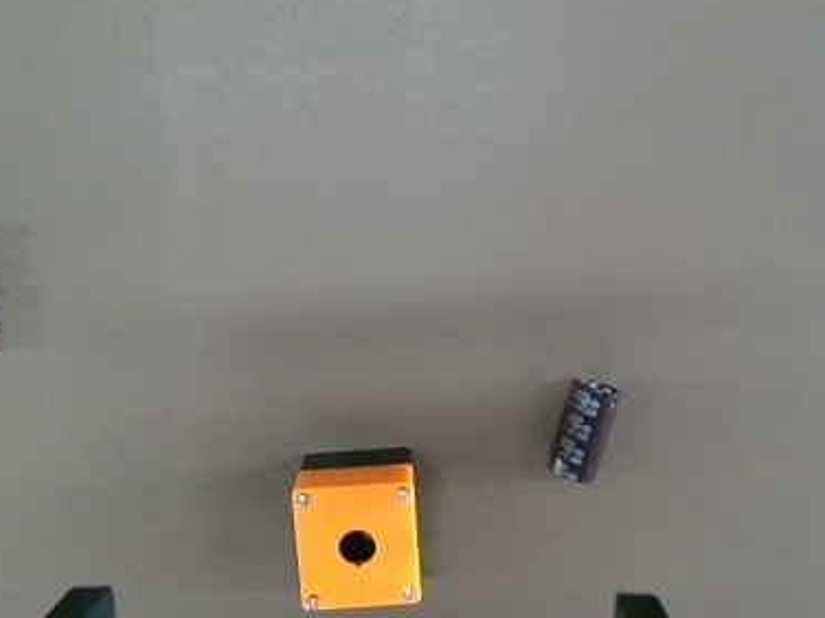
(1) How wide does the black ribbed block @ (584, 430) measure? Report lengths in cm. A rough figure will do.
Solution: around 3 cm
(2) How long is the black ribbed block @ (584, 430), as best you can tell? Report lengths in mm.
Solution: around 66 mm
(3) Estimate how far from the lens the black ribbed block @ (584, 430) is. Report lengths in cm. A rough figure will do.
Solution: around 54 cm
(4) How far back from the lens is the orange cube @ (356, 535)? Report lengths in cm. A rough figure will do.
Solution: around 52 cm
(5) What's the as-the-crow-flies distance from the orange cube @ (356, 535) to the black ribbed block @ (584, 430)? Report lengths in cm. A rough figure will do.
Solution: around 16 cm
